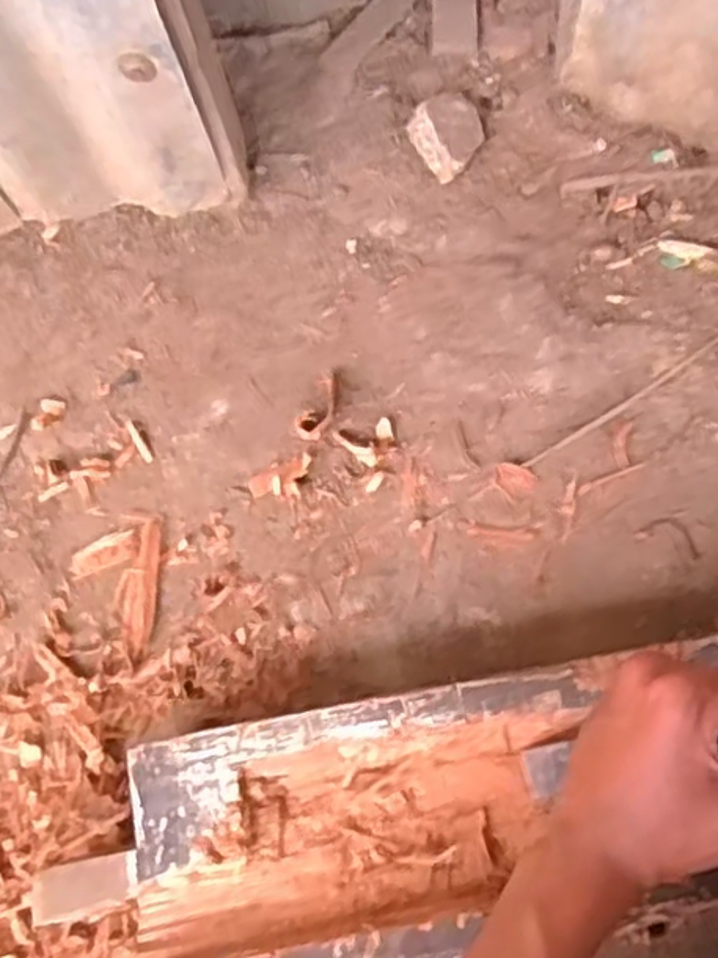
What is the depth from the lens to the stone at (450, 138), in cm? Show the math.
Edges: (420, 102), (464, 170)
Real size across the view ≈ 5.6 cm
Size in the image = √((464 − 420)² + (170 − 102)²) = 81 px
Focal length ≈ 920 px
Distance from the camera = focal length × real size ÷ size in the image = 920 × 5.6 ÷ 81 = 63.6 cm
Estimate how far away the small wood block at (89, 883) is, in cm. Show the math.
Edges: (30, 902), (135, 877)
Real size across the view ≈ 5.5 cm
Size in the image = √((135 − 30)² + (902 − 877)²) = 108 px
Distance from the camera = focal length × real size ÷ size in the image = 920 × 5.5 ÷ 108 = 46.9 cm
